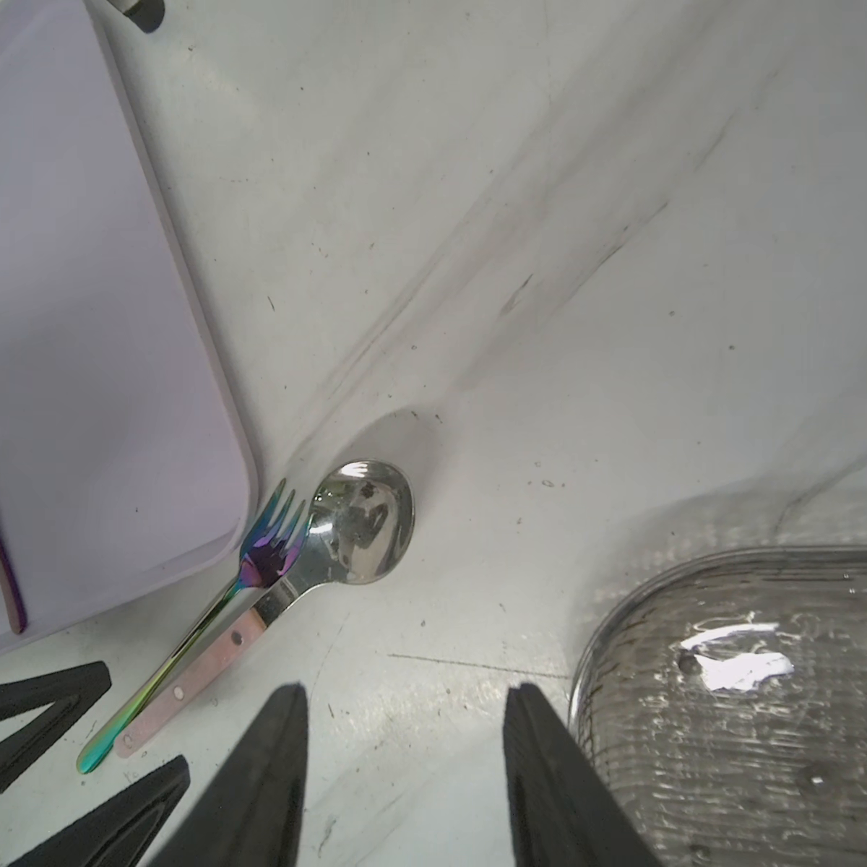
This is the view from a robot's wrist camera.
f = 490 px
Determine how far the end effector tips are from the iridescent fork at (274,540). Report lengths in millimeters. 126 mm.
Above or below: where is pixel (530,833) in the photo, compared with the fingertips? Below.
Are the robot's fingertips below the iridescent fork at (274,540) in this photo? Yes.
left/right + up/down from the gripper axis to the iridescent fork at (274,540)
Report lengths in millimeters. 60 mm to the left and 42 mm down.
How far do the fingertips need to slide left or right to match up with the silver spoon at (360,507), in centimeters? 1.9 cm to the left.
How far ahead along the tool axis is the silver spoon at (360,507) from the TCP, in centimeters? 8.1 cm.
